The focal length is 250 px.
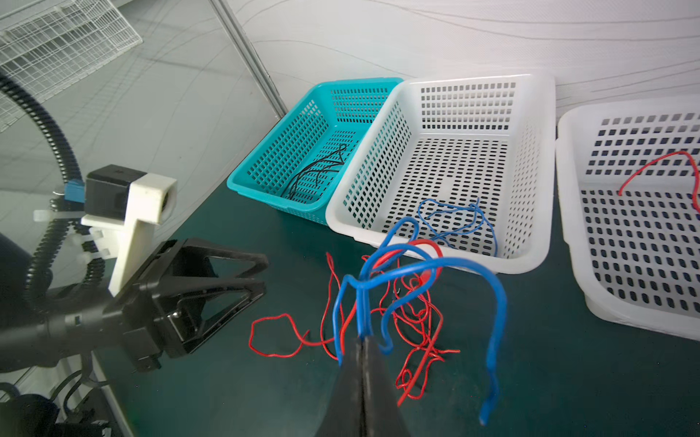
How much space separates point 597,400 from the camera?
23.6cm

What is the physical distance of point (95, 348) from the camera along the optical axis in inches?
7.82

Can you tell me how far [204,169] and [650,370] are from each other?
2.968ft

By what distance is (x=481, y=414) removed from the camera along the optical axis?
0.251 meters

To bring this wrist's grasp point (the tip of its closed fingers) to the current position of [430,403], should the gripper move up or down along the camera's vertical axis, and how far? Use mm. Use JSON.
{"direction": "down", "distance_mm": 153}

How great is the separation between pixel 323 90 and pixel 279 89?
0.253 m

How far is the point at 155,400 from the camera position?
1.255ft

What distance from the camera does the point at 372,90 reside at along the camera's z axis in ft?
1.857

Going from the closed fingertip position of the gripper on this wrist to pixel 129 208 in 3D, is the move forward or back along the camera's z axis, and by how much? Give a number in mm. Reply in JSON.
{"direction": "forward", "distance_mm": 81}

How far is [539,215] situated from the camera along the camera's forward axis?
0.832 ft

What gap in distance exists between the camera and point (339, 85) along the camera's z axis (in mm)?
602

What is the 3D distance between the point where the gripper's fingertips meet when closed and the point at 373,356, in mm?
16

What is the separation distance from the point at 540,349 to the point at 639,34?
416 mm

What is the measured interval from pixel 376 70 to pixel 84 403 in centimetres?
80.2

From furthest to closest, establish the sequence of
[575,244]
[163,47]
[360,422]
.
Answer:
1. [163,47]
2. [575,244]
3. [360,422]

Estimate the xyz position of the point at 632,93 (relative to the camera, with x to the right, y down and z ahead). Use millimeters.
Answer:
(421, -171, 381)

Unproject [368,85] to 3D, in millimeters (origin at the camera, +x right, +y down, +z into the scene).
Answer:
(13, -269, 562)

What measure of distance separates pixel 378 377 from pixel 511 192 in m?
0.392

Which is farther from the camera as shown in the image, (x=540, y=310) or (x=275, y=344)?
(x=275, y=344)

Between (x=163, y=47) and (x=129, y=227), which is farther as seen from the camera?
(x=163, y=47)

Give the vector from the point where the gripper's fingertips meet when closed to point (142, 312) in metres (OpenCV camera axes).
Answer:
(-0.168, 0.023, 0.093)

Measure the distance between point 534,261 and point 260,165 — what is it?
0.512m

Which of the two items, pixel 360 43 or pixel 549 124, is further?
pixel 360 43

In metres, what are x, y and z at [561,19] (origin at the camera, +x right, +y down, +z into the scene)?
(0.290, -0.262, 0.358)

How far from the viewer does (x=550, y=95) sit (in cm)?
34.8

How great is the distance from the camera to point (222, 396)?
0.353 meters

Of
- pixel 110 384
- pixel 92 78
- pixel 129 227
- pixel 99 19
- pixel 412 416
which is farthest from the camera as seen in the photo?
pixel 92 78
